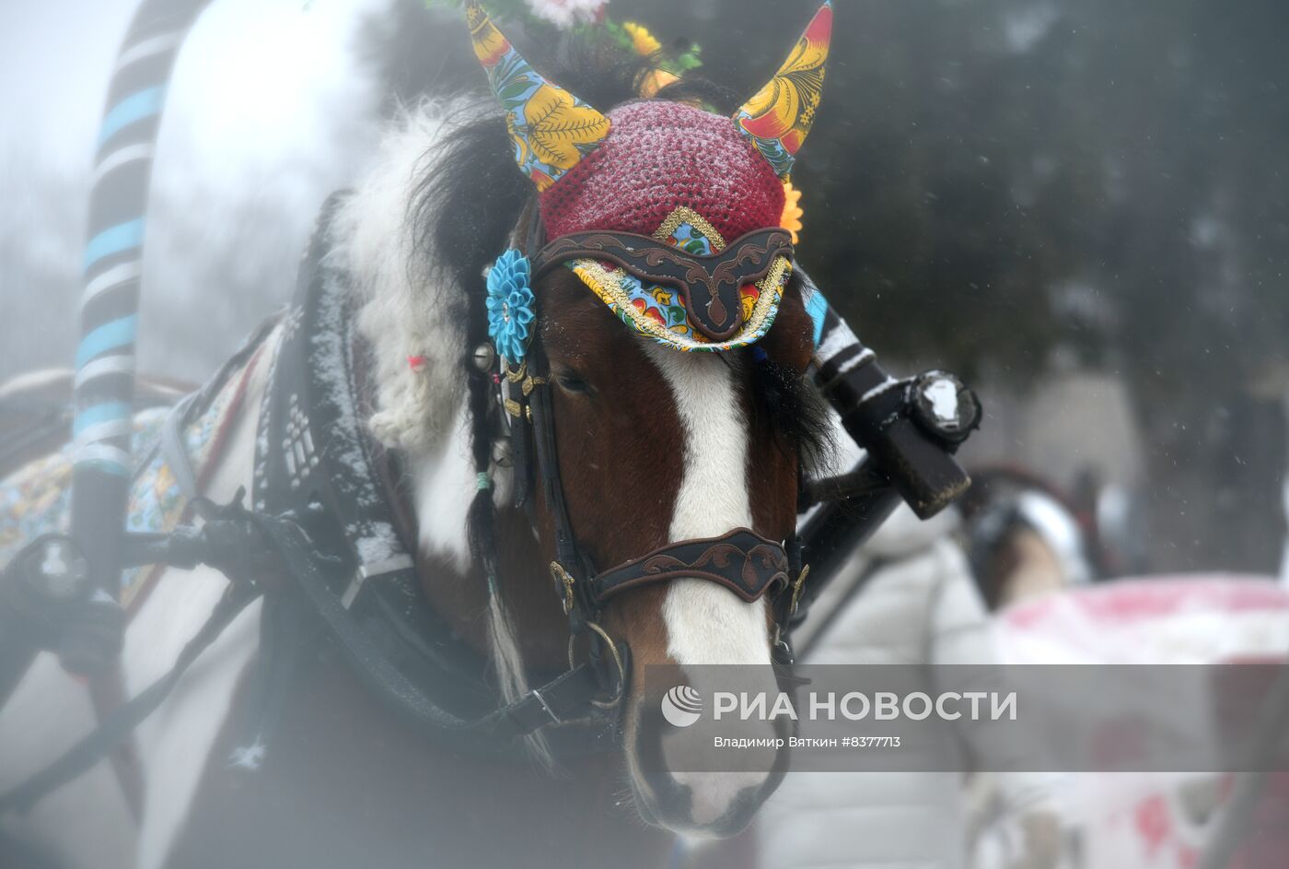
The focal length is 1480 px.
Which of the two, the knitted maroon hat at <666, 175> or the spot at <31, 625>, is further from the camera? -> The spot at <31, 625> is deeper.
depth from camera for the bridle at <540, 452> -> 135.8 cm, roughly.
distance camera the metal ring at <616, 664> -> Maybe 131.4 cm.
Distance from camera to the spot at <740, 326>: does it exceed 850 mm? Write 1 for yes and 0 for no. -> 1
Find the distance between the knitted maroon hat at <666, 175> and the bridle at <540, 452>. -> The distance is about 27.4 cm.
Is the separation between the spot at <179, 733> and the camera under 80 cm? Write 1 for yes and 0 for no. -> 0
